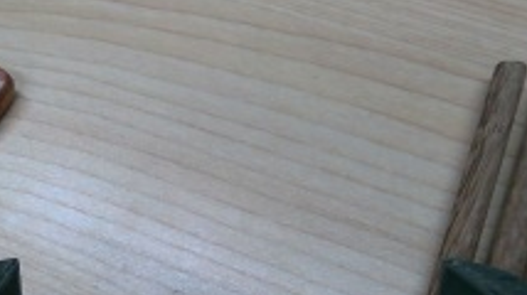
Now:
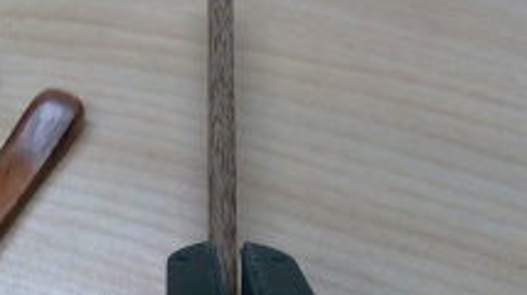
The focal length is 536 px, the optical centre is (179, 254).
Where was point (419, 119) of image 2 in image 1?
[364, 92]
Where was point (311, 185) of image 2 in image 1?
[236, 165]
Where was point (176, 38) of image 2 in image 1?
[117, 1]
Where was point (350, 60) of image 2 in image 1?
[298, 24]
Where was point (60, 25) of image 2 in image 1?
out of view
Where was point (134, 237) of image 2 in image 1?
[52, 217]
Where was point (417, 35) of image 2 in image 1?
out of view
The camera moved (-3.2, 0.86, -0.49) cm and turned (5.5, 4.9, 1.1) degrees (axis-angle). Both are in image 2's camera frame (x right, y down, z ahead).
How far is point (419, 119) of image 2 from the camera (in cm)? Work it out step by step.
In image 1: (364, 92)
Lens distortion: small
Without the rotation = (364, 92) rotated by (-5.5, -4.9, -1.1) degrees = (308, 147)
Shift in x = 308 - 419 = -111 px
Pixels from centre = 308 - 179 = 129 px
Depth = (focal length * move right - pixels from centre * move ahead) / shift = (536 * (-3.2) - 129 * (-0.49)) / (-111) = (-1715.2 - (-63.21)) / (-111) = -1651.99 / (-111) = 14.9 cm
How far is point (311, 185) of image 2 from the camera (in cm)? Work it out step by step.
In image 1: (236, 165)
Lens distortion: small
Without the rotation = (236, 165) rotated by (-5.5, -4.9, -1.1) degrees = (188, 217)
Shift in x = 188 - 311 = -123 px
Pixels from centre = 188 - 179 = 9 px
Depth = (focal length * move right - pixels from centre * move ahead) / shift = (536 * (-3.2) - 9 * (-0.49)) / (-123) = (-1715.2 - (-4.41)) / (-123) = -1710.79 / (-123) = 13.9 cm
